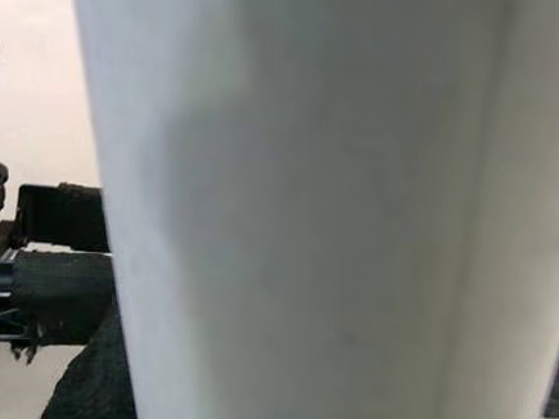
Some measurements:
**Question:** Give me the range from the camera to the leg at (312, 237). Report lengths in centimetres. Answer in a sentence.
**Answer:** The estimated depth of the leg at (312, 237) from the camera is 5.0cm.

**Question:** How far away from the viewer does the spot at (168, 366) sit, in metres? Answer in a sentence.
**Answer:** The distance from the camera to the spot at (168, 366) is 0.059m.

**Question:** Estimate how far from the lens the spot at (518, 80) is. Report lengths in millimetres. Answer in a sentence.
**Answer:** The camera is separated from the spot at (518, 80) by 46mm.

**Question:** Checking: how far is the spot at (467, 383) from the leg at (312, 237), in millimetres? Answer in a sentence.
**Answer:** The leg at (312, 237) lies at a distance from the spot at (467, 383) of about 24mm.

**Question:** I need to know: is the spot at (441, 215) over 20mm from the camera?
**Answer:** Yes.

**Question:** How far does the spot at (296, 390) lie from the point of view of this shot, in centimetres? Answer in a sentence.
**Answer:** The spot at (296, 390) lies at roughly 5.5cm from the camera.

